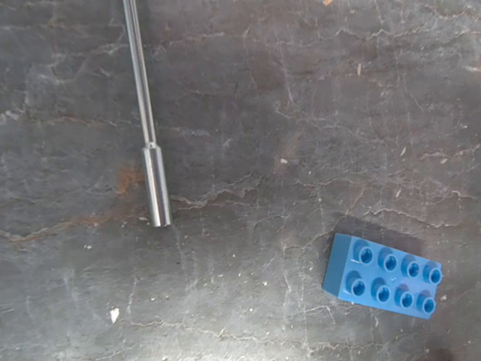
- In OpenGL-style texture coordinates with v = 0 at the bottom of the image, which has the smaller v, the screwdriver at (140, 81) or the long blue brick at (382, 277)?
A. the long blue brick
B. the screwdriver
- A
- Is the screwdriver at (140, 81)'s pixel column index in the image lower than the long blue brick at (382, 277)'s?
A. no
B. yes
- B
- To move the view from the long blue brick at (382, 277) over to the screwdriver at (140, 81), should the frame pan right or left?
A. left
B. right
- A
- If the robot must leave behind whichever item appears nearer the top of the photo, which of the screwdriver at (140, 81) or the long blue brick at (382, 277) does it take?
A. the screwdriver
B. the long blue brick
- B
